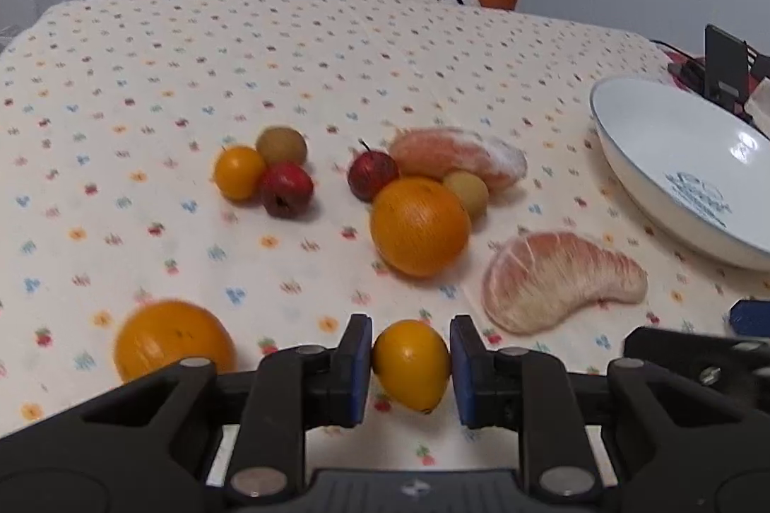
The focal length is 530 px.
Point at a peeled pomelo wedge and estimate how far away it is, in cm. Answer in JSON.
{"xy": [542, 278], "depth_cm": 21.9}
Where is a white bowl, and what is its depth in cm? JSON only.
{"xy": [695, 169], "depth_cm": 35.9}
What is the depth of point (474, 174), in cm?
25.4
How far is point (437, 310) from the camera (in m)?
0.214
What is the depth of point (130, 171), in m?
0.237
